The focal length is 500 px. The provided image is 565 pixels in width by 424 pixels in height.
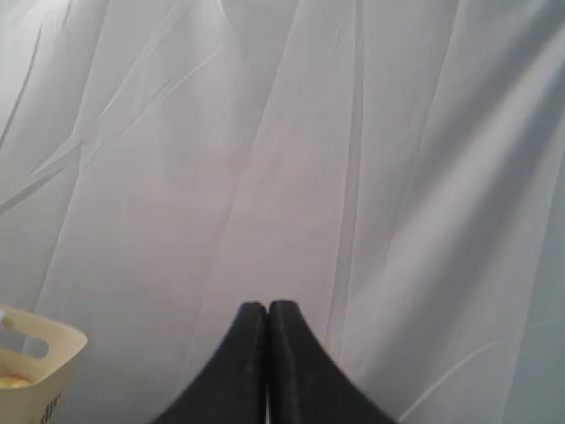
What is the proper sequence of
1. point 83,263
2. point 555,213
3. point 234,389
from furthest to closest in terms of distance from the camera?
point 555,213
point 83,263
point 234,389

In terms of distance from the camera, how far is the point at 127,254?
78.1 cm

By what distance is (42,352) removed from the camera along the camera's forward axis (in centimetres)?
68.8

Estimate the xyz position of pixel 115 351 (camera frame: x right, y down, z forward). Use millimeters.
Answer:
(-261, 217, 783)

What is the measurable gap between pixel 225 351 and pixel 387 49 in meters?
0.822

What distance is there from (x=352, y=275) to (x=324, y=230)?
8.4 centimetres

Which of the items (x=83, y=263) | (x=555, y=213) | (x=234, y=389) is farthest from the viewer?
(x=555, y=213)

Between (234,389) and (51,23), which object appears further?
(51,23)

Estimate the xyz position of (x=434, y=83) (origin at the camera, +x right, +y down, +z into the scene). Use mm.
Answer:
(251, -212, 838)

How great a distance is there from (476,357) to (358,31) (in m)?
0.562

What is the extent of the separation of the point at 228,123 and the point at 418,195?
12.98 inches

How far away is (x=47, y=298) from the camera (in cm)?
77.6

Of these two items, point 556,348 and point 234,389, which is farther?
point 556,348

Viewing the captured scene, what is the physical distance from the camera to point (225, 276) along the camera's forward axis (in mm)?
793

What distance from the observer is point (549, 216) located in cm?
83.4

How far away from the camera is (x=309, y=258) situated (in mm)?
802

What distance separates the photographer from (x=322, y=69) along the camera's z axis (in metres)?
0.822

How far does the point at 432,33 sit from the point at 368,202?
306 millimetres

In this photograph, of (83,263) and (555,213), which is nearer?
(83,263)

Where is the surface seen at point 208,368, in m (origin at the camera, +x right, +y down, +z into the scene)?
(-0.013, 0.027, 0.086)

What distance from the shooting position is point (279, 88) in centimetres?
81.3

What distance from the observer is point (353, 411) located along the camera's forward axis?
7.3cm

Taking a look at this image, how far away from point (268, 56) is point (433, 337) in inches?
20.63
